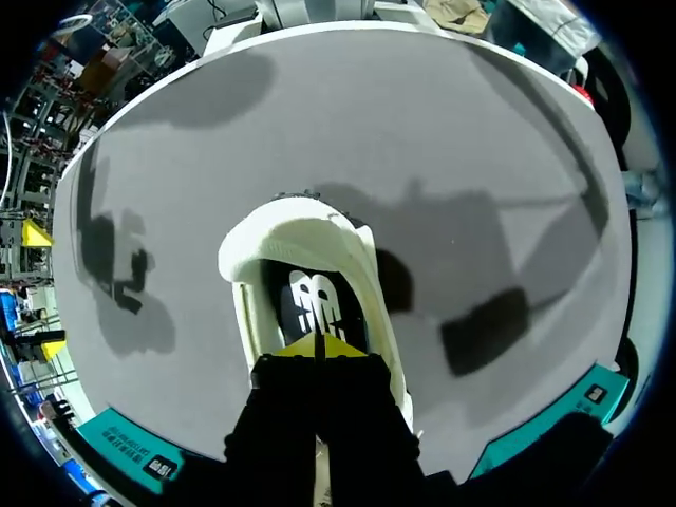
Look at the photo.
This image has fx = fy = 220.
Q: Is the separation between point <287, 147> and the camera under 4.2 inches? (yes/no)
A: No.
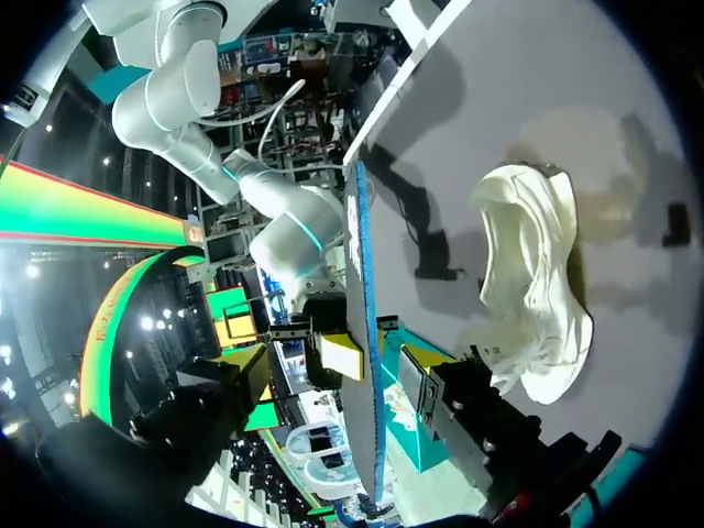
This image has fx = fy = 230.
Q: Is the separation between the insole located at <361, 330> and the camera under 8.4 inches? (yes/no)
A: Yes.
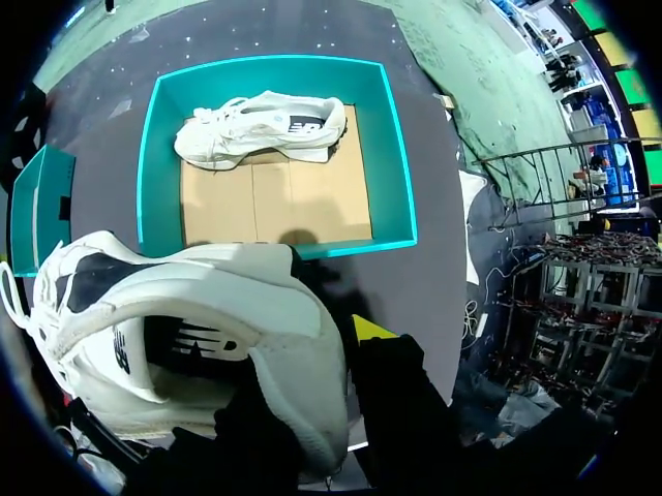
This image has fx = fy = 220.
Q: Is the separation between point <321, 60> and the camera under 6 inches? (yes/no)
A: No.
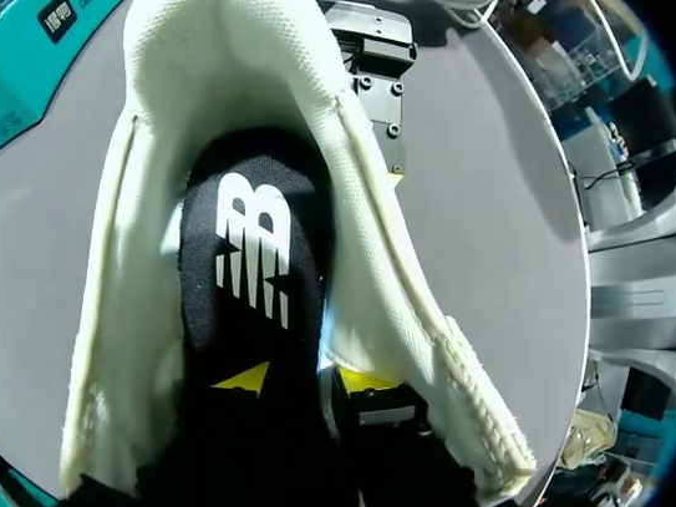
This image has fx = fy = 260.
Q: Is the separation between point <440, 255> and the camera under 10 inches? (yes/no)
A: Yes.
